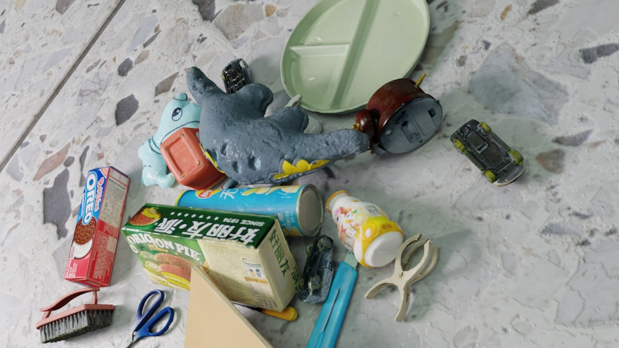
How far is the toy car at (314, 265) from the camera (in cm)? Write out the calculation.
Endpoints: (325, 235), (309, 303)
Real size ≈ 8.8 cm
Size in pixels = √((325 - 309)² + (303 - 235)²) = 70 px
Focal length ≈ 530 px
Depth = focal length × real size / size in pixels = 530 × 8.8 / 70 = 66.6 cm
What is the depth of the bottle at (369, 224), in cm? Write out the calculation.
Endpoints: (329, 196), (394, 260)
Real size ≈ 11.0 cm
Size in pixels = √((394 - 329)² + (260 - 196)²) = 91 px
Depth = focal length × real size / size in pixels = 530 × 11.0 / 91 = 64.1 cm
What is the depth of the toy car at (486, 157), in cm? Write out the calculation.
Endpoints: (462, 125), (516, 179)
Real size ≈ 8.7 cm
Size in pixels = √((516 - 462)² + (179 - 125)²) = 76 px
Depth = focal length × real size / size in pixels = 530 × 8.7 / 76 = 60.7 cm
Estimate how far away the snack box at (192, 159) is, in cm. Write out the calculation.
Endpoints: (175, 131), (209, 188)
Real size ≈ 10.3 cm
Size in pixels = √((209 - 175)² + (188 - 131)²) = 66 px
Depth = focal length × real size / size in pixels = 530 × 10.3 / 66 = 82.7 cm
